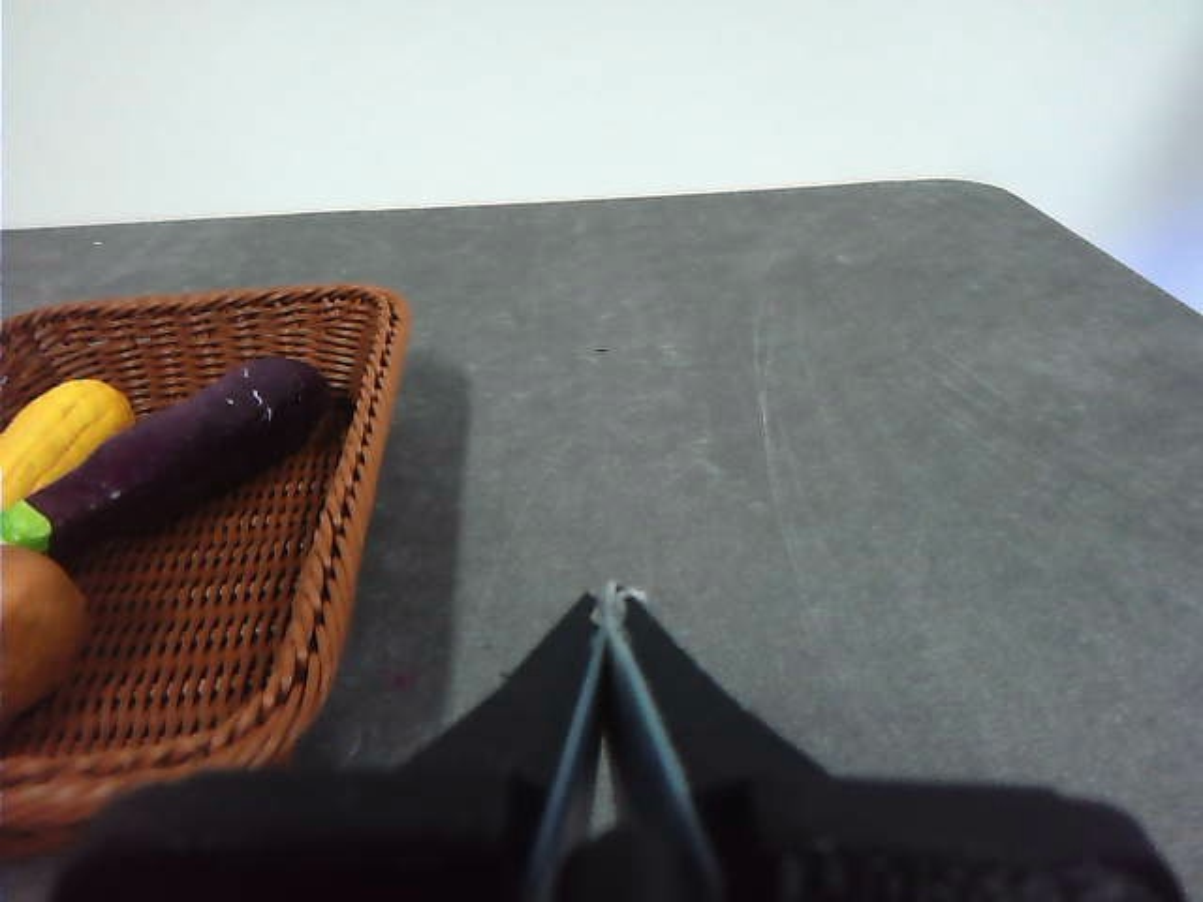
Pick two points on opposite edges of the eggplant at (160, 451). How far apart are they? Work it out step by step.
Physical size ≈ 3.7 cm
Edges: (142, 420), (190, 505)
Apparent size = √((190 - 142)² + (505 - 420)²) = 98 px
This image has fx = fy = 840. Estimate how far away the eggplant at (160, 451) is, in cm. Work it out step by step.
Distance = focal length · physical size / apparent size = 840 · 3.7 / 98 = 31.7 cm
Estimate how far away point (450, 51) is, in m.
0.655
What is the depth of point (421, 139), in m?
0.690
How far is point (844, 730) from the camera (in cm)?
27.9
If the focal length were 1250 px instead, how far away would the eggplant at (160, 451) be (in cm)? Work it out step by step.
Distance = focal length · physical size / apparent size = 1250 · 3.7 / 98 = 47.2 cm
